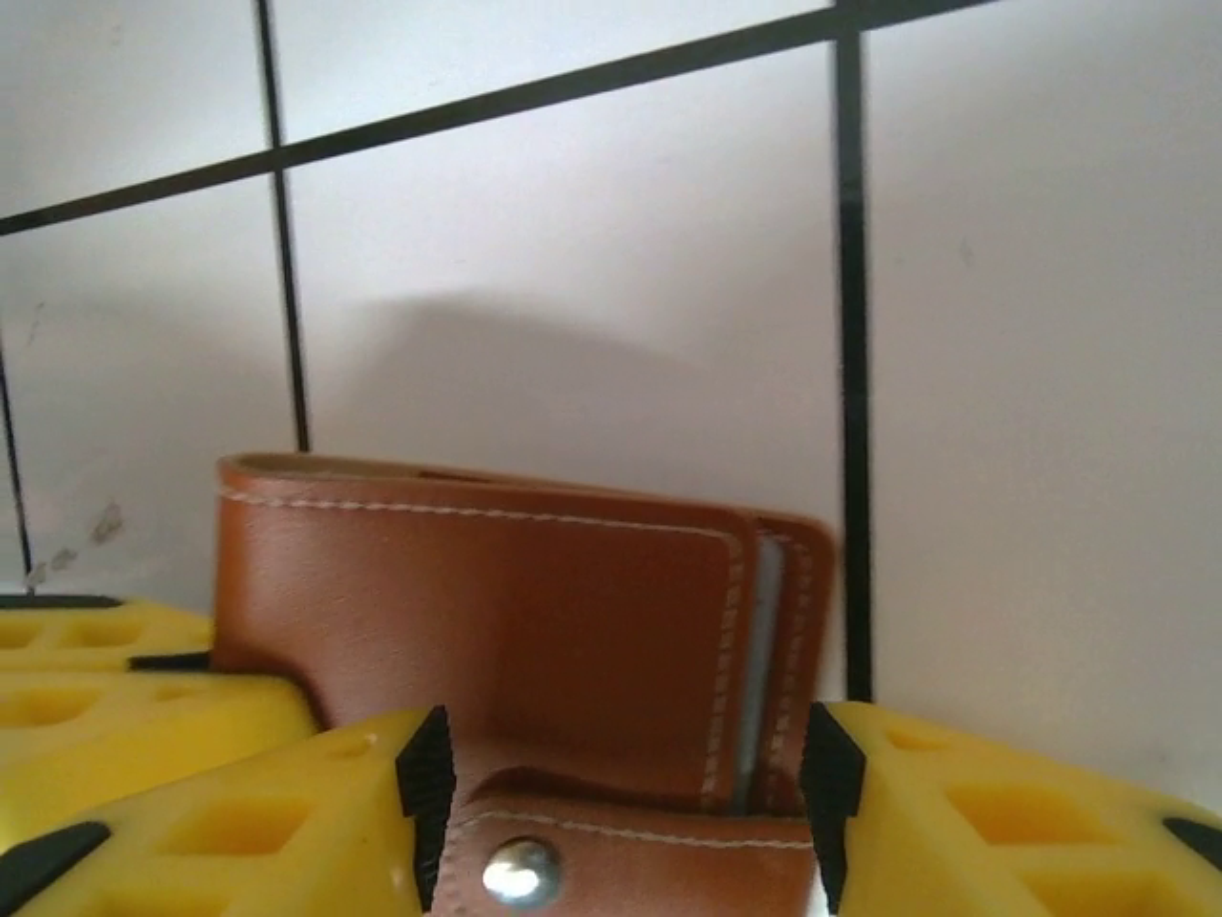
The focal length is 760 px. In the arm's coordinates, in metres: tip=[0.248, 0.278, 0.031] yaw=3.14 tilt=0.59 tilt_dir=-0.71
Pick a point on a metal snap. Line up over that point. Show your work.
Metal snap: pixel (520, 874)
Spot straight below the gripper: (648, 725)
Gap right in the picture ≈ -0.016 m
Gap up in the picture ≈ -0.021 m
Picture right, in the arm's axes = (cos(yaw), sin(yaw)) = (cos(3.14), sin(3.14)) = (-1.000, 0.002)
Picture up, in the arm's axes = (-sin(yaw), cos(yaw)) = (-0.002, -1.000)
Move = gap right * picture right + gap up * picture up = -0.016 * (-1.000, 0.002) + (-0.021) * (-0.002, -1.000) = (0.016, 0.021) m
Goal = tip + move = (0.248, 0.278) + (0.016, 0.021) = (0.264, 0.299) m
Distance to move = sqrt(0.016^2 + 0.021^2) = 0.026 m
Lined up before moving (within 0.02 m)? 0.026 >= 0.02, so no
